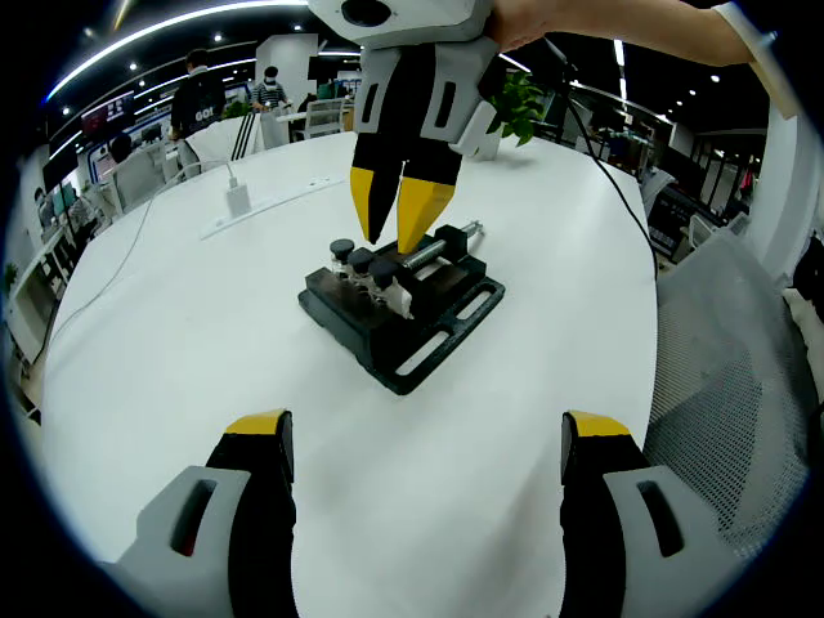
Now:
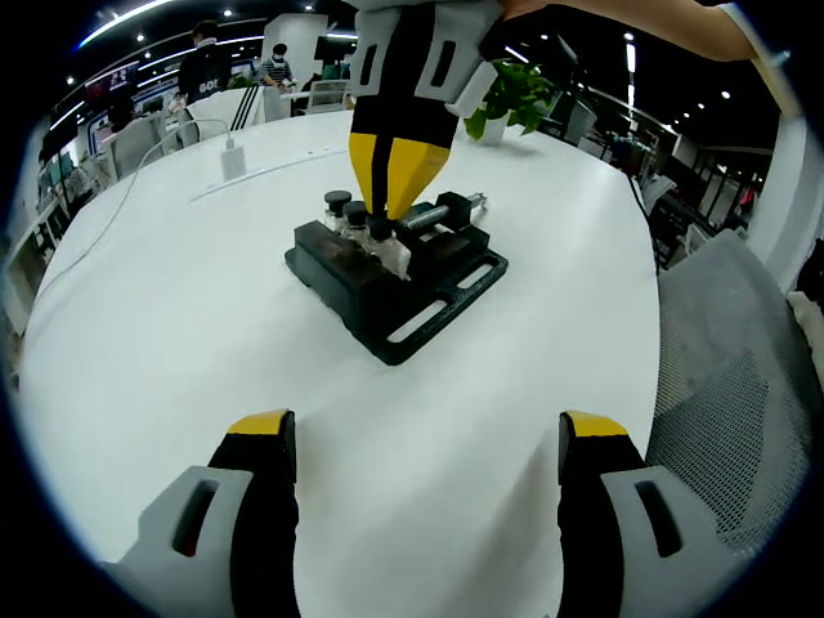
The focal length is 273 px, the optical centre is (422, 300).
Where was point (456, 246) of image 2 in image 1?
[455, 279]
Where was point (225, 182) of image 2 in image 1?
[233, 219]
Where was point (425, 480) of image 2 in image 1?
[434, 492]
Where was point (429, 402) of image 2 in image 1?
[435, 425]
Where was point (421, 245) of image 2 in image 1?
[422, 283]
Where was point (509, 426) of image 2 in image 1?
[506, 443]
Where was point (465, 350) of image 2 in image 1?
[466, 377]
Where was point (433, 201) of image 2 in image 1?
[432, 235]
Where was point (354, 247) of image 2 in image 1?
[361, 293]
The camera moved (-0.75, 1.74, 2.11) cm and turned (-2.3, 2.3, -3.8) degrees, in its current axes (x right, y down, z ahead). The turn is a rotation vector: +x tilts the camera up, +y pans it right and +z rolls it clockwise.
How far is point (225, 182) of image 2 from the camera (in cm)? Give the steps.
Match in image 1: (233, 219)
Lens distortion: too large to triangulate
Depth by eye: about 31.7 cm
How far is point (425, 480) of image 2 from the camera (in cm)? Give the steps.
Match in image 1: (434, 492)
Lens distortion: too large to triangulate
Depth by eye: about 11.4 cm
